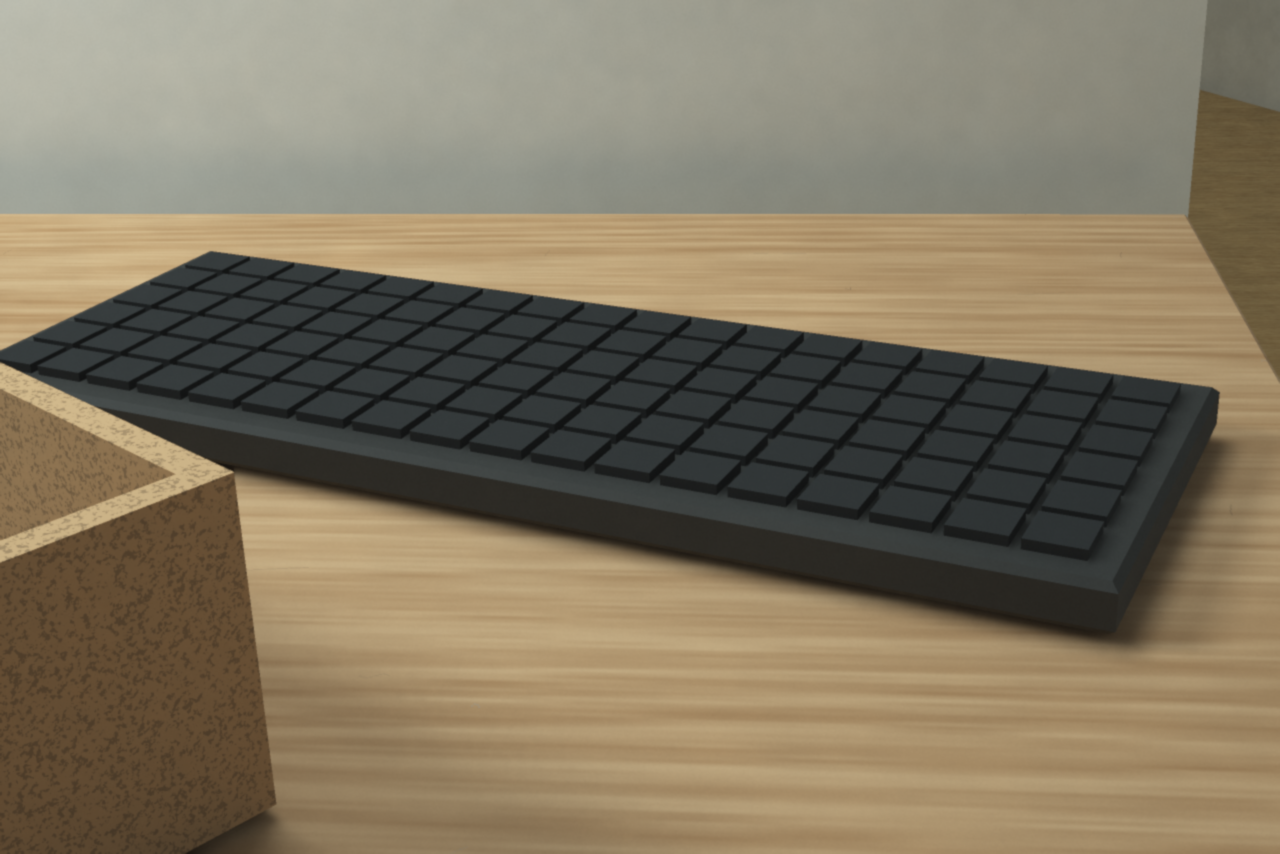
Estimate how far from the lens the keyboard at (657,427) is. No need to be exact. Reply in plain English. Measured from the camera, the keyboard at (657,427) is 20 inches away.
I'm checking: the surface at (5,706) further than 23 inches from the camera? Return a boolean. false
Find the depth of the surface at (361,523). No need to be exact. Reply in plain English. Along the camera's viewing axis, the surface at (361,523) is 20 inches out.
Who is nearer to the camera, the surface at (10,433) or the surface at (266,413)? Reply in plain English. Looking at the surface at (10,433) and the surface at (266,413), what sits nearer the lens is the surface at (10,433).
